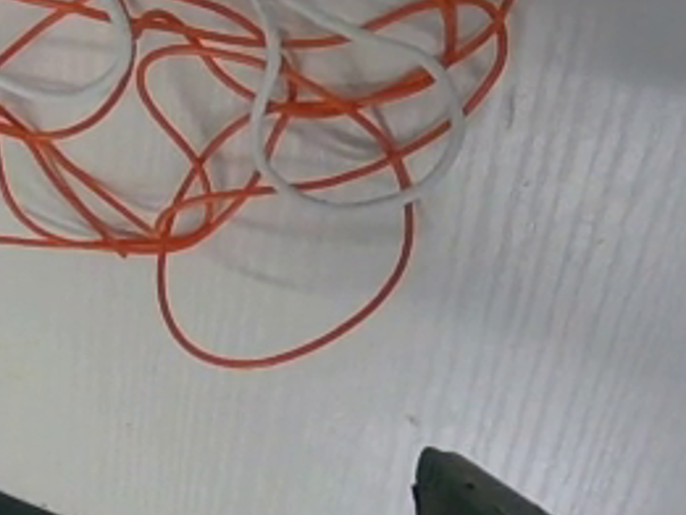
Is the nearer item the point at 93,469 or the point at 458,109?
the point at 458,109

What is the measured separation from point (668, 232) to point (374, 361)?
2.97 inches

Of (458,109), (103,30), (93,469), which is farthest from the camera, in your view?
(93,469)

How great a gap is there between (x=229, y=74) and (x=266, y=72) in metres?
0.02

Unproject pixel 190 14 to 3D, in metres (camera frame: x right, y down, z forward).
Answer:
(-0.034, -0.054, 0.231)

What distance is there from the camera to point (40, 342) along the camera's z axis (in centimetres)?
29.1

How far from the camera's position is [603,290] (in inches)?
9.07

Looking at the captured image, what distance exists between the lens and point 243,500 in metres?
0.29

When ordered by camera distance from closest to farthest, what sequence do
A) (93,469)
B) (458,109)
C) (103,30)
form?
(458,109)
(103,30)
(93,469)

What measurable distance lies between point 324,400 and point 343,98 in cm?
8.2

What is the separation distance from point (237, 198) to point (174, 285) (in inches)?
1.40

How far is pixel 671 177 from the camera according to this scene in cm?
21.6

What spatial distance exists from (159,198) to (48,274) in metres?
0.05

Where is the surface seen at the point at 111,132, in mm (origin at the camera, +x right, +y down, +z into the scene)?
(-57, -31, 252)

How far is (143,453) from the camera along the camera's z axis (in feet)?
0.98

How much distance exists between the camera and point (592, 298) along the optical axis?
23.2 centimetres

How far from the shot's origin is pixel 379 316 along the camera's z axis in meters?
0.25

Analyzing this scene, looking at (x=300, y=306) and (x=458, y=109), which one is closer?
(x=458, y=109)

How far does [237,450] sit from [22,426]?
0.247 ft

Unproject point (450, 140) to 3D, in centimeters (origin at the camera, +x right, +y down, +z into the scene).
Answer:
(2.1, -2.3, 21.6)

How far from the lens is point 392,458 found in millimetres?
269

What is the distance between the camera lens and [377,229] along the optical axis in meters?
0.24

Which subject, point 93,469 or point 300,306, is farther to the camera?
point 93,469
